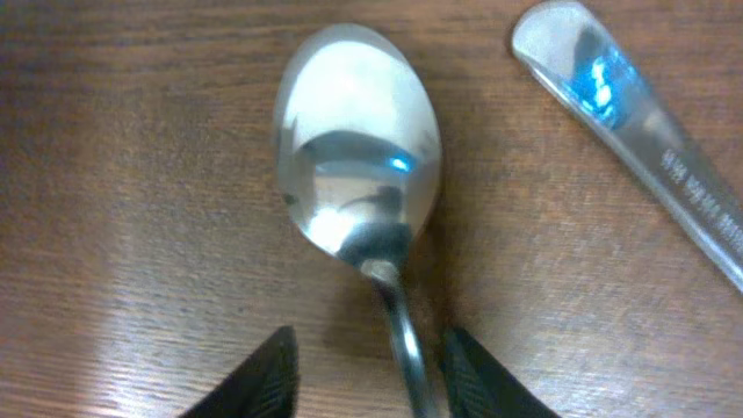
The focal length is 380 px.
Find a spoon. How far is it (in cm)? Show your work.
Position in the image: (571, 53)
Opposite edges: (623, 162), (671, 116)
Size in the image = √((671 - 623)² + (162 - 116)²) = 66 px
Physical size ≈ 1.5 cm
Depth = focal length · physical size / size in the image = 380 · 1.5 / 66 = 8.6 cm
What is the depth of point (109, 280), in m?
0.12
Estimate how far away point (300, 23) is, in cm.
10.6
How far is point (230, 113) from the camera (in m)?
0.11
